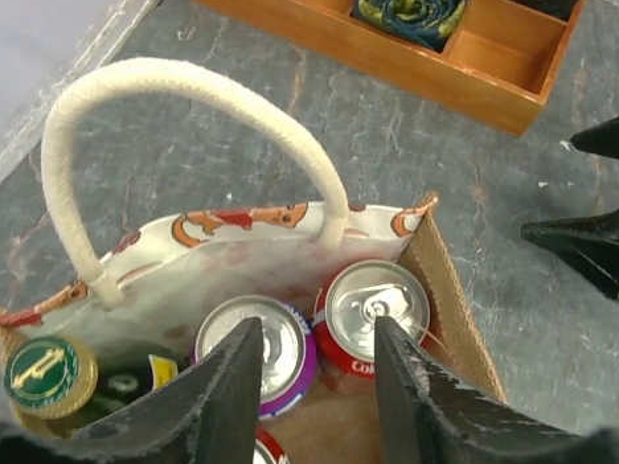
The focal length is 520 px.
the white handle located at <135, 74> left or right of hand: Left.
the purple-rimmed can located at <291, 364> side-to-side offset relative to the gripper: Left by 1.3 cm.
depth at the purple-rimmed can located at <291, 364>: 25.5 cm.
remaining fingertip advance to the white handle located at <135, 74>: 5.4 cm.
